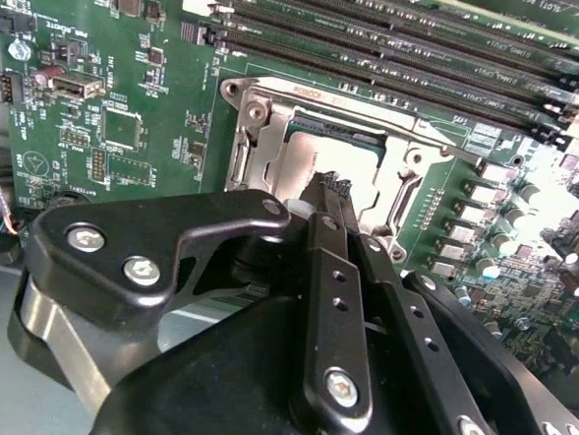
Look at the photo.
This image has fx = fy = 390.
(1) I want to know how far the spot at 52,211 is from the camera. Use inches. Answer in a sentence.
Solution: From the viewpoint of this photo, the spot at 52,211 is 2.9 inches away.
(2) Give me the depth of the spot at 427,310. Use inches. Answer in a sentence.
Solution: Measured from the camera, the spot at 427,310 is 3.8 inches away.
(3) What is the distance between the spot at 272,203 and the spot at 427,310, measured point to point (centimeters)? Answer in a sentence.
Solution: The direct distance between the spot at 272,203 and the spot at 427,310 works out to 5.2 centimeters.
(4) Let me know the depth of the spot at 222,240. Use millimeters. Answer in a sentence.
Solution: In camera coordinates, the spot at 222,240 has a depth of 98 millimeters.
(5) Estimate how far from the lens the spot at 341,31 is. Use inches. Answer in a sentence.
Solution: The estimated depth of the spot at 341,31 from the camera is 5.7 inches.
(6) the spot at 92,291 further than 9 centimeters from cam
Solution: no
